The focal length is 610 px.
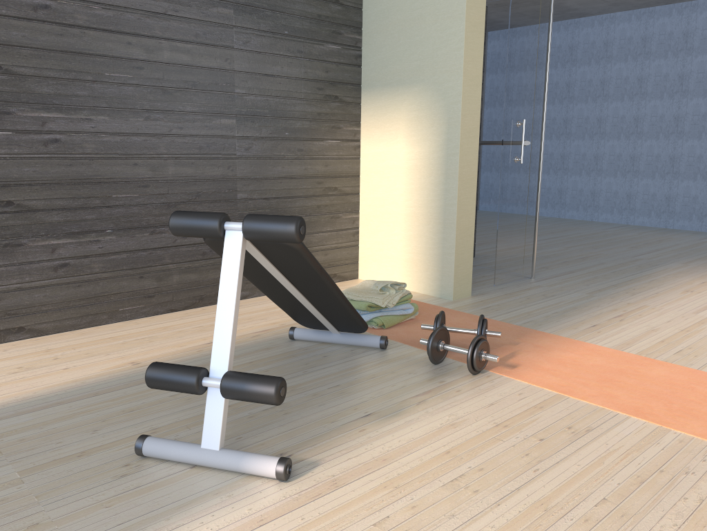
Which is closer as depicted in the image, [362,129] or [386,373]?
[386,373]

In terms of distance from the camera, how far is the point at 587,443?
2.03m

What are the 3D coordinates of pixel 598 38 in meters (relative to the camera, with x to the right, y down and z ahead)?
(3.32, -3.07, 8.28)

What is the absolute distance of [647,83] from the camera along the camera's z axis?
25.9 feet

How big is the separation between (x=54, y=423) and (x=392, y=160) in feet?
9.00

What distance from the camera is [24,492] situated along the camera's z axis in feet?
5.57

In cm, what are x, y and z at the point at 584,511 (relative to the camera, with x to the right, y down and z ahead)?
(62, 66, 165)

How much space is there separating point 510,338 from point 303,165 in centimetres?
179

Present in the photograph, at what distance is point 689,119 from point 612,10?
174 centimetres

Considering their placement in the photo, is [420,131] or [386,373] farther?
[420,131]

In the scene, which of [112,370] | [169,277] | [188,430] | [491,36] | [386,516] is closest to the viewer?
[386,516]

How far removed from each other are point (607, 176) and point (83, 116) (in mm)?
7228

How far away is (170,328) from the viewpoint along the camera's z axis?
10.7ft

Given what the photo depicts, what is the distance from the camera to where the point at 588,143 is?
337 inches

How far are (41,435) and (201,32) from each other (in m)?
2.35

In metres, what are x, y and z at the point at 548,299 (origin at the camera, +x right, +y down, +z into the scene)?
(1.28, 0.22, 4.02)

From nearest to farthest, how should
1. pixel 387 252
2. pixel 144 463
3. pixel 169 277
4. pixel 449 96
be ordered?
pixel 144 463
pixel 169 277
pixel 449 96
pixel 387 252

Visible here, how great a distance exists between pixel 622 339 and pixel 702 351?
14.3 inches

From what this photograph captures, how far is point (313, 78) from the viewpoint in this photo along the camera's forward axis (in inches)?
158

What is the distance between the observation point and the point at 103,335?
3.12m

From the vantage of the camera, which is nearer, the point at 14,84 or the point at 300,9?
the point at 14,84

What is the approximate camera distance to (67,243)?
3108mm

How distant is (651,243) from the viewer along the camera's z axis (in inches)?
260
